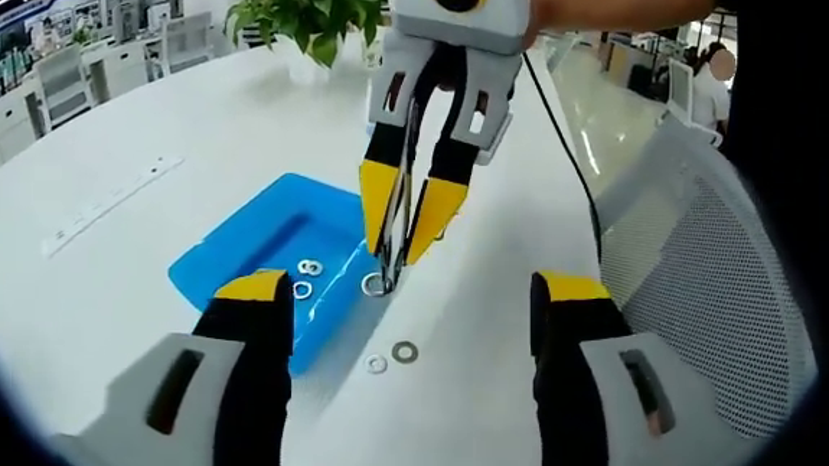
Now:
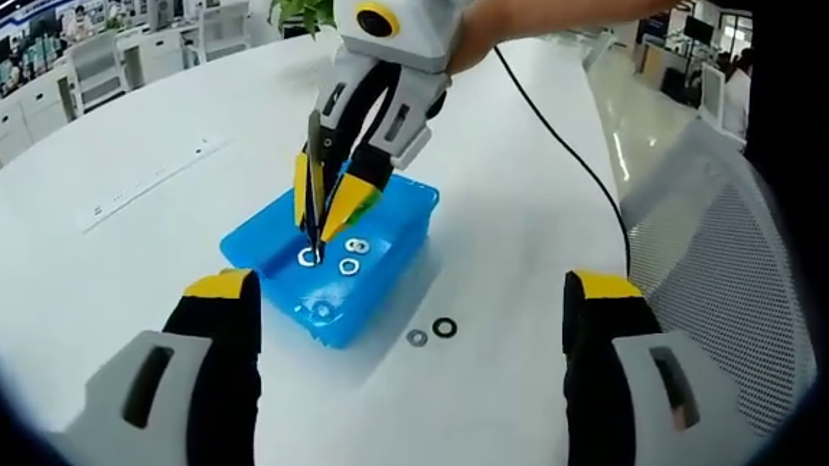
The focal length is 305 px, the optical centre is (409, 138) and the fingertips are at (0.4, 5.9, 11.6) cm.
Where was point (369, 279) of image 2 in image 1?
[328, 302]
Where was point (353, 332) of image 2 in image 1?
[311, 359]
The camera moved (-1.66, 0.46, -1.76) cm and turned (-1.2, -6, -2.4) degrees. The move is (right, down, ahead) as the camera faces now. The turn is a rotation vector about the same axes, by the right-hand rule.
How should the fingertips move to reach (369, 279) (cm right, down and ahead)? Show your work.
In image 1: (328, 302)
Lens distortion: too large to triangulate
Estimated depth ≈ 19.2 cm
Right of the camera ≈ -2.7 cm
Down from the camera ≈ 9.7 cm
Offset = (right, down, depth) − fingertips = (-2.7, 9.7, 19.2) − (0.4, 5.9, 11.6) = (-3.1, 3.8, 7.6) cm
Between the fingers? no
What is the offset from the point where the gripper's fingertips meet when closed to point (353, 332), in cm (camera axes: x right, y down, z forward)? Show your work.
In image 1: (311, 359)
Lens distortion: too large to triangulate
Estimated depth ≈ 19.1 cm
Right of the camera ≈ -4.1 cm
Down from the camera ≈ 14.5 cm
Offset = (right, down, depth) − fingertips = (-4.1, 14.5, 19.1) − (0.4, 5.9, 11.6) = (-4.5, 8.6, 7.5) cm
Between the fingers? no
